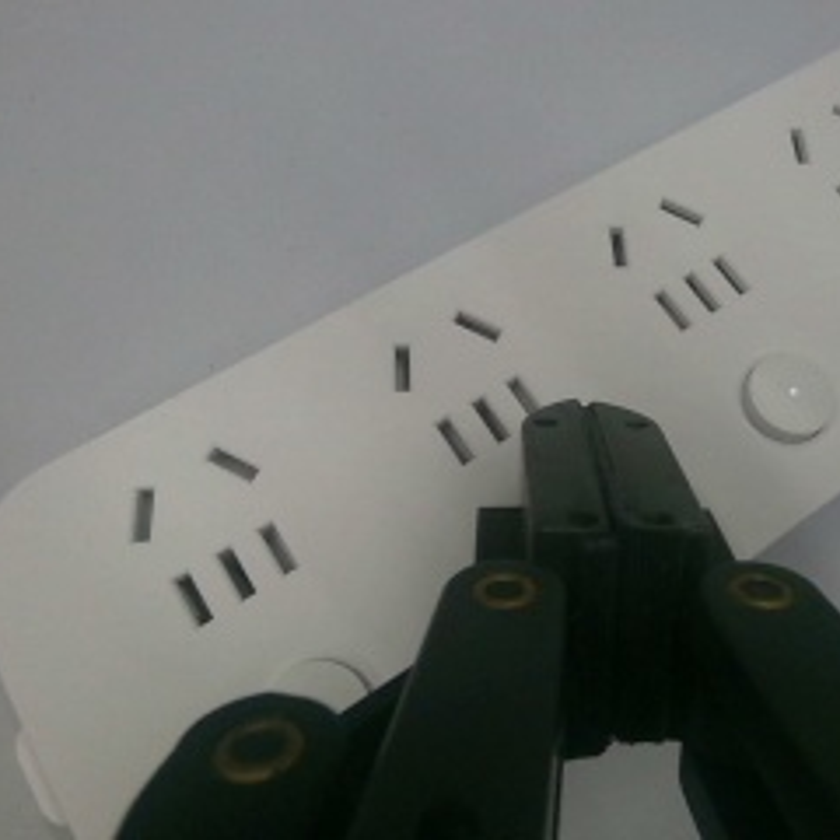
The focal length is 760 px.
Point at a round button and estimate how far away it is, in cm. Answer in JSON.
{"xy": [785, 386], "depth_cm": 11.9}
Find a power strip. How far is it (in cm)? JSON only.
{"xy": [782, 288], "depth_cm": 12.7}
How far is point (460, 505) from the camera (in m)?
0.11
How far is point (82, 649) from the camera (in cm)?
9.9
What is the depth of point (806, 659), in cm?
6.2
